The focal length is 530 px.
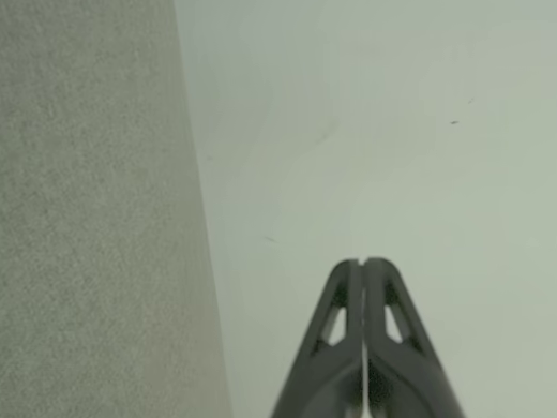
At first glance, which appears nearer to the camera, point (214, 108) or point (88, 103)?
point (88, 103)

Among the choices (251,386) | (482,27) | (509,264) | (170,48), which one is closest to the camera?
(170,48)

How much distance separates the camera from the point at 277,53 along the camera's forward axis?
595 millimetres

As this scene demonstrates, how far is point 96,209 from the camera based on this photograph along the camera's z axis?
23.6cm

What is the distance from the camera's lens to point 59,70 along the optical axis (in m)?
0.211

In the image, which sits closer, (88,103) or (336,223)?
(88,103)

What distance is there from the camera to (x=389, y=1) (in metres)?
0.550

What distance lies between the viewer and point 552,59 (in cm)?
54.7

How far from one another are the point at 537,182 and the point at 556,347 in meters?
0.260

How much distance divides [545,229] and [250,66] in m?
0.415

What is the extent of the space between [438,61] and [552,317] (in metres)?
0.388

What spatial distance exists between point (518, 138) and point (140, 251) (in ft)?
1.576

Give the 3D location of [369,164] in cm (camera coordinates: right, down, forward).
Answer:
(10.9, -5.4, 63.7)

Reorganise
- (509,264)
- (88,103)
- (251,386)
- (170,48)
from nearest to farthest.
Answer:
(88,103)
(170,48)
(509,264)
(251,386)

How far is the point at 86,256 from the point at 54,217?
0.027 meters

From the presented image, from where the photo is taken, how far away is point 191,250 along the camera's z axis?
0.360 m

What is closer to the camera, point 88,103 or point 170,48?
point 88,103

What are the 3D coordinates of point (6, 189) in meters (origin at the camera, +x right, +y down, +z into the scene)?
(-0.088, -0.007, 0.183)

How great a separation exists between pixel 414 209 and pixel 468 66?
0.613 feet

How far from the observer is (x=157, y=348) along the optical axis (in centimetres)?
29.7

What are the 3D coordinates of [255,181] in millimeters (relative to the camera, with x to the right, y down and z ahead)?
(-29, -35, 674)

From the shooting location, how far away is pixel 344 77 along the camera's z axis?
595mm

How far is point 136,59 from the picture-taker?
27.9cm
